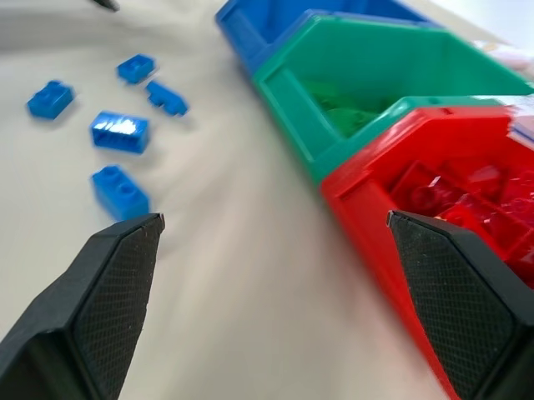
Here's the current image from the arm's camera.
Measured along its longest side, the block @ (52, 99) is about 31 mm.
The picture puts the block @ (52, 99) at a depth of 221 mm.
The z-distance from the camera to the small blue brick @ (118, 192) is 174 mm.
